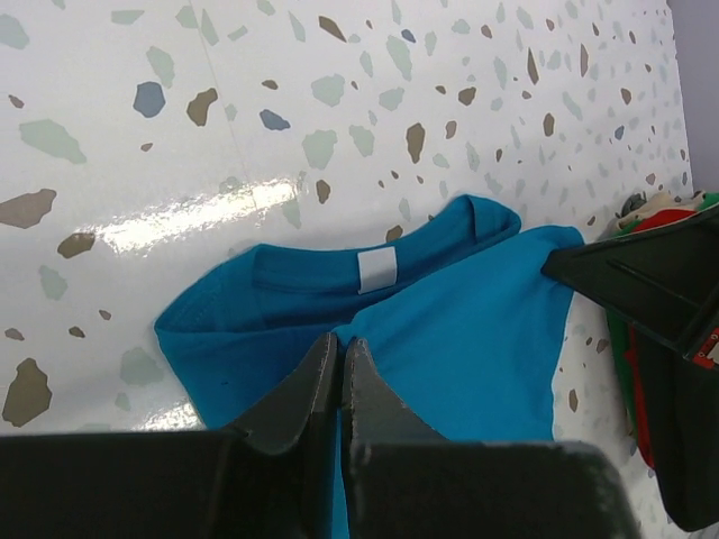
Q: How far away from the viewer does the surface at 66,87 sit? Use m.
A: I'd say 0.171 meters.
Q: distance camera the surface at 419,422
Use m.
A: It's roughly 0.079 meters from the lens.
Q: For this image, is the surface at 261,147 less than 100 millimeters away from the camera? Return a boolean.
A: False
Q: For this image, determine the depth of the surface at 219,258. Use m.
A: I'd say 0.205 meters.
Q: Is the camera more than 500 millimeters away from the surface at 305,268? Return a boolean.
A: False
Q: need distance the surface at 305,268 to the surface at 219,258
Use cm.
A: It's about 4.2 centimeters.
